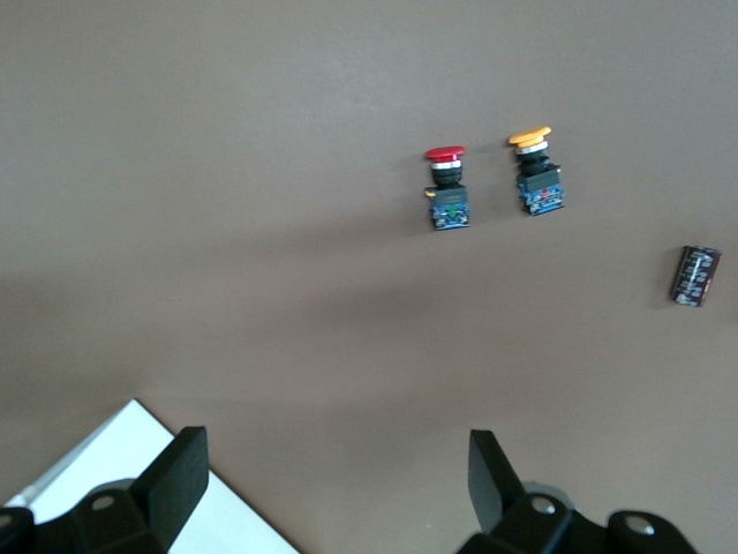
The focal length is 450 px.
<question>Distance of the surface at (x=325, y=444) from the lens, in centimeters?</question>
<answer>54.4 centimeters from the camera.</answer>
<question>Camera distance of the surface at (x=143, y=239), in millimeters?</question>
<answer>Around 469 millimeters.</answer>
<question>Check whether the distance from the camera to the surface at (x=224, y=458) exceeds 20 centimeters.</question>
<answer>Yes</answer>
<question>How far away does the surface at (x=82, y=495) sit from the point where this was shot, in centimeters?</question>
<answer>Looks like 39.0 centimeters.</answer>
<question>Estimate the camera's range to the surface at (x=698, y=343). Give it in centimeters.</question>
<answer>It's 51.5 centimeters away.</answer>
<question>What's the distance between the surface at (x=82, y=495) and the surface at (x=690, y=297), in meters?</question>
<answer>Somewhere around 0.626 meters.</answer>
